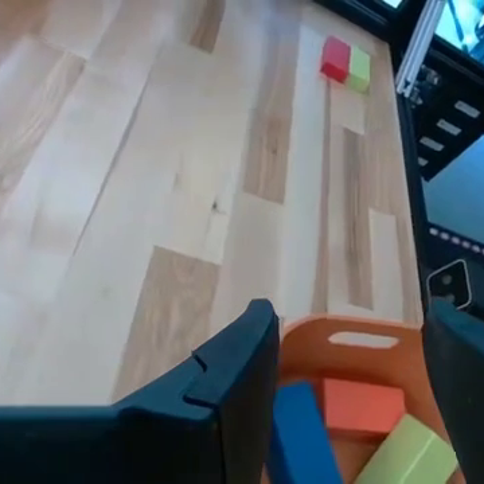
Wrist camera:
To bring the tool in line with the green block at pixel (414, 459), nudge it right.
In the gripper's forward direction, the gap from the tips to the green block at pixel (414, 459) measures 9.1 cm.
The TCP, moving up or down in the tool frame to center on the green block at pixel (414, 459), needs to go 13.9 cm down.
